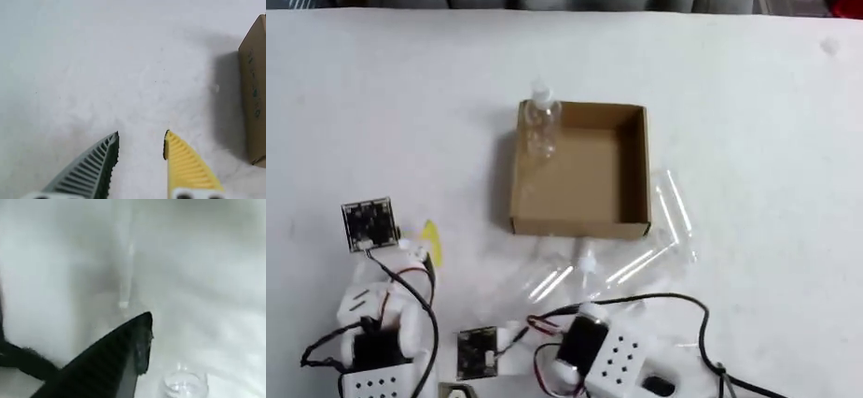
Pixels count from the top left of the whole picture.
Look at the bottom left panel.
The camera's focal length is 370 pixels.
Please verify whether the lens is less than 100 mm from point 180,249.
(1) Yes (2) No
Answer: (2)
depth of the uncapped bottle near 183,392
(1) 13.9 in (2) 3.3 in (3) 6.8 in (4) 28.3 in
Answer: (3)
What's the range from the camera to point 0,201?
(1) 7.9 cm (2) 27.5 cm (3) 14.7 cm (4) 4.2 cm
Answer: (3)
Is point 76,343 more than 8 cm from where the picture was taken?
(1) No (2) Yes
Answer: (2)
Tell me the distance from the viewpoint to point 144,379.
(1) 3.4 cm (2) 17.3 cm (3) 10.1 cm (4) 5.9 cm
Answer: (2)
